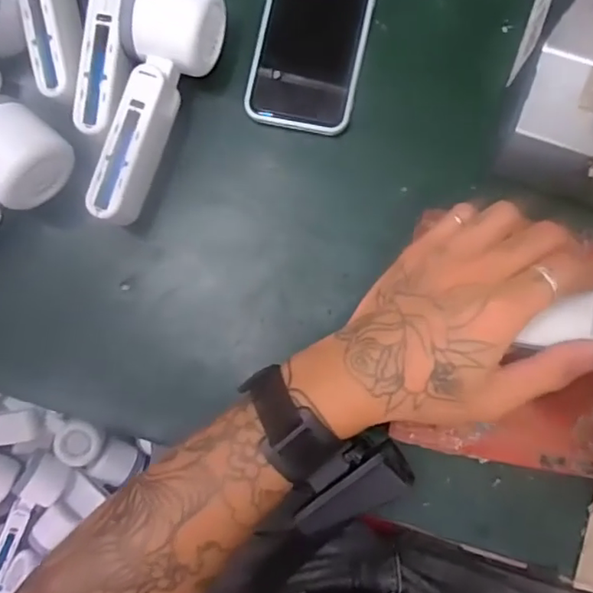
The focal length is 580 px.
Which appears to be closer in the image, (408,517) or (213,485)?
(213,485)

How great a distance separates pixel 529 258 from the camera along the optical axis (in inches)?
11.47

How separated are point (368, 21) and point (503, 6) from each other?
0.312ft

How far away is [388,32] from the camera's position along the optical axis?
1.302ft

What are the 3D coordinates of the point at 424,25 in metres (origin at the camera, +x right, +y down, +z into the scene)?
(0.090, -0.191, 0.397)

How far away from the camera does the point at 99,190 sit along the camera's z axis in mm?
364

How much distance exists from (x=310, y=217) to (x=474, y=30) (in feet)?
0.585

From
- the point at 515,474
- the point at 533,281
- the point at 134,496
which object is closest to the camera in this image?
the point at 533,281

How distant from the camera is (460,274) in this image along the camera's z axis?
0.295 m

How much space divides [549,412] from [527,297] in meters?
0.091

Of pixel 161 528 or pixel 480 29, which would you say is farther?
pixel 480 29

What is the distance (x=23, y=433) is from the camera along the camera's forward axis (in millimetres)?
710

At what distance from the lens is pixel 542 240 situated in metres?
0.296

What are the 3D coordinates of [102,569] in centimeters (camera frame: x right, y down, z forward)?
(-9.8, 13.9, 30.2)

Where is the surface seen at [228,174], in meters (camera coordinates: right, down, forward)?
(-0.047, -0.084, 0.394)

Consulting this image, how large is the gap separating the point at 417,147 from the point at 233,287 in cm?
16.0

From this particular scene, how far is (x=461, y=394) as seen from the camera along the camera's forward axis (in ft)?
0.965

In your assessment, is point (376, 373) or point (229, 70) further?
point (229, 70)

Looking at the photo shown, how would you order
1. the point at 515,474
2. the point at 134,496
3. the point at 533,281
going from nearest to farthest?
the point at 533,281 → the point at 134,496 → the point at 515,474

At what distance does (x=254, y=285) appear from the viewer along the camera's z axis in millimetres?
390

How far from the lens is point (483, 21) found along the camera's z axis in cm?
39.5

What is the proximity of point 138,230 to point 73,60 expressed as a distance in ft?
0.390

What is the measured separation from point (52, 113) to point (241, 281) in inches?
7.53
